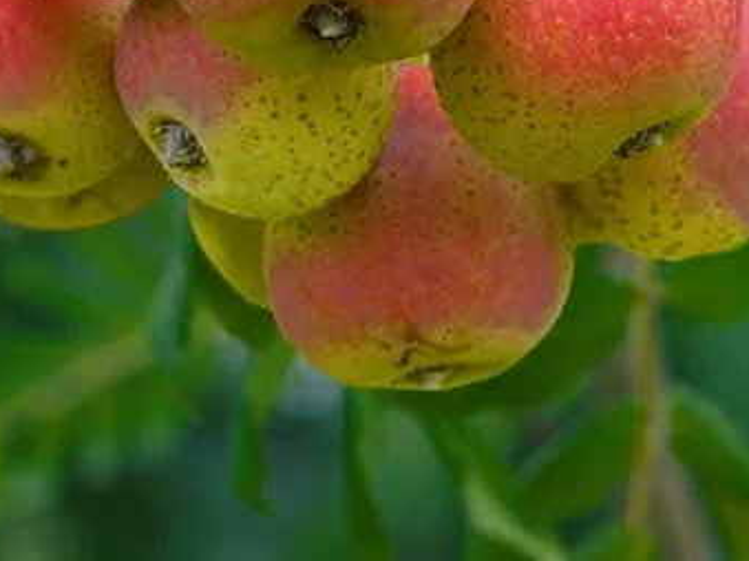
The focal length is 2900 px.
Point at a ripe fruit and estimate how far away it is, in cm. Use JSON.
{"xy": [588, 9], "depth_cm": 24.5}
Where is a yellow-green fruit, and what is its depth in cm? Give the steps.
Position in the image: (246, 115)
Opposite edges: (113, 60), (367, 166)
Size in the image = sqrt((367 - 113)^2 + (166 - 60)^2) = 275 px
Physical size: about 2.4 cm
Depth = focal length * physical size / size in the image = 2900 * 2.4 / 275 = 25.3 cm
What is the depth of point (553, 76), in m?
0.244
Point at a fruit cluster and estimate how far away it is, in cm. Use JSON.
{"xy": [407, 5], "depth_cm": 23.8}
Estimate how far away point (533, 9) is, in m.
0.247
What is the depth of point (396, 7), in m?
0.238
